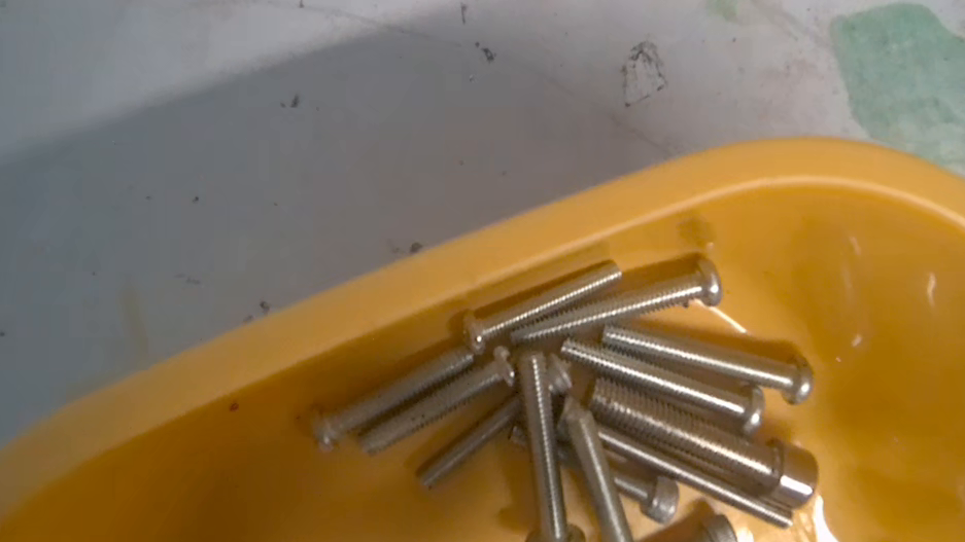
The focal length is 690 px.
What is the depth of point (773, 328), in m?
0.143
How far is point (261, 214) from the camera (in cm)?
13.5
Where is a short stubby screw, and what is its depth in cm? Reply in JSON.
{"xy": [498, 323], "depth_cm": 13.4}
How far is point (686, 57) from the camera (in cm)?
14.7
